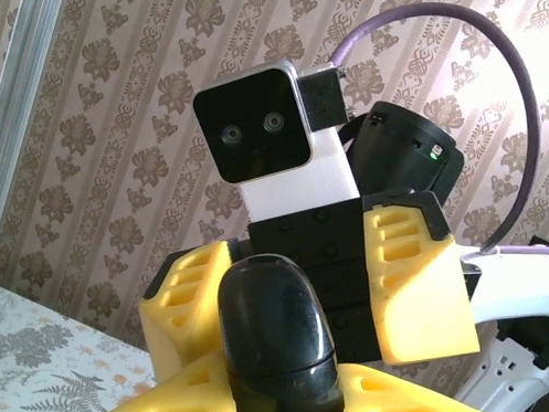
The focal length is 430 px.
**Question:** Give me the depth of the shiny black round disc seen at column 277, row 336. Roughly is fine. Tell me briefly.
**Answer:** 7cm or so.

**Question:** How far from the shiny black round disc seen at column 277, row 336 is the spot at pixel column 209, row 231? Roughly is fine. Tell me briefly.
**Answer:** About 70cm, straight-line.

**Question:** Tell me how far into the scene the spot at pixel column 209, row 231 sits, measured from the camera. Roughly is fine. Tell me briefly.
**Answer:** It's about 77cm away.

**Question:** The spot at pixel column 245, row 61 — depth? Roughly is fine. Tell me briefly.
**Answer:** About 72cm.

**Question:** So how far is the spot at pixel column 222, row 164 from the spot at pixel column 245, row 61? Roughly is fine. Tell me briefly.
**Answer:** Estimated: 58cm.

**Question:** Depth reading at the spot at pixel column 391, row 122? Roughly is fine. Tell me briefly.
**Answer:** Estimated at 24cm.

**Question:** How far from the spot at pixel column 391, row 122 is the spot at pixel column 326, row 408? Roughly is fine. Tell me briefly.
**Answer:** ~20cm

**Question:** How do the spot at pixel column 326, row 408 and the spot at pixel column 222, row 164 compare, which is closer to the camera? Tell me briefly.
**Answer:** The spot at pixel column 326, row 408 is nearer.

